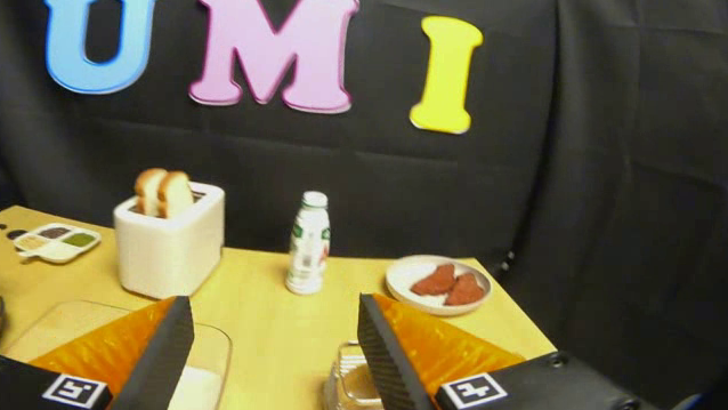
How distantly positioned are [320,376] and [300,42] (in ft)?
2.396

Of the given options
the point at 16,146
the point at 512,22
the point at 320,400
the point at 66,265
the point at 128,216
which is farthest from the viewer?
the point at 512,22

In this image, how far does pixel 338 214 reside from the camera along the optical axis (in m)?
0.881

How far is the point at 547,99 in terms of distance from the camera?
92.7 centimetres

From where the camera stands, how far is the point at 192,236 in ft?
1.769

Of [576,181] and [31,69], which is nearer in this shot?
[31,69]

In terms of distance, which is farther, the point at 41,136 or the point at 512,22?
the point at 512,22

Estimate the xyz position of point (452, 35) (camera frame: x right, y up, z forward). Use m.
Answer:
(0.242, 0.454, 0.809)

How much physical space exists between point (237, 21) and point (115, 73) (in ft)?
1.064

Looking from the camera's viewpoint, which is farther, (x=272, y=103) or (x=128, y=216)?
(x=272, y=103)

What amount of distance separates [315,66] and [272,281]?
0.524 metres

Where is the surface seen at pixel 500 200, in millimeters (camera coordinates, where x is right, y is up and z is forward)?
(382, -1, 981)

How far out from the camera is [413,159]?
0.881 m

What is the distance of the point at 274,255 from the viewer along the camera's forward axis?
30.34 inches

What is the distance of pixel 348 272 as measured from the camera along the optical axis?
74.0 cm

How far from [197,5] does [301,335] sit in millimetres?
788

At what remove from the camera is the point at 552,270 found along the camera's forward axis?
0.917 metres

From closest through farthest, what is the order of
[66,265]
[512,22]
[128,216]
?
[128,216]
[66,265]
[512,22]

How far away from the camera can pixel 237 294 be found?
0.602m

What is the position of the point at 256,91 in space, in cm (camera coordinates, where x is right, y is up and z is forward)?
(-23.3, 28.0, 74.5)

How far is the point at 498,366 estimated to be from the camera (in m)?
0.097

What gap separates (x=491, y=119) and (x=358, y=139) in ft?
1.189

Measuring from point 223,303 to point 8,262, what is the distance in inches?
17.30
